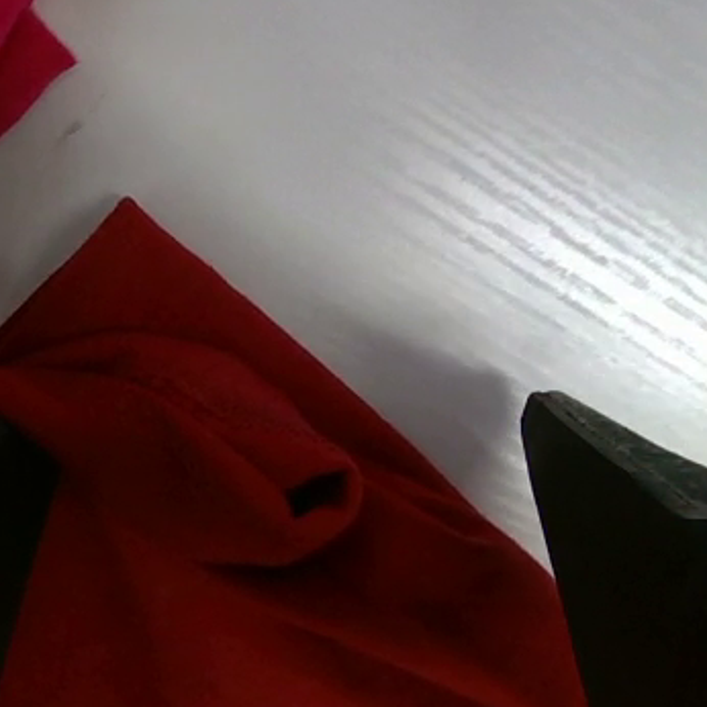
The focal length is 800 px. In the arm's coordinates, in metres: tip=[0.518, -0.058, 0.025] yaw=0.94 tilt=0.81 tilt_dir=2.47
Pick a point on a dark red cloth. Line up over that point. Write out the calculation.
Dark red cloth: pixel (272, 609)
Spot straight below the gripper: (284, 404)
Gap right in the picture ≈ -0.002 m
Gap up in the picture ≈ -0.041 m
Picture right, in the arm's axes = (cos(yaw), sin(yaw)) = (cos(0.94), sin(0.94)) = (0.590, 0.808)
Picture up, in the arm's axes = (-sin(yaw), cos(yaw)) = (-0.808, 0.590)
Move = gap right × picture right + gap up × picture up = -0.002 × (0.590, 0.808) + (-0.041) × (-0.808, 0.590) = (0.032, -0.026) m
New position = tip + move = (0.518, -0.058) + (0.032, -0.026) = (0.550, -0.084) m
Distance to move = √(0.032² + (-0.026)²) = 0.041 m
Lined up before the move (within 0.02 m)? 0.041 ≥ 0.02, so no
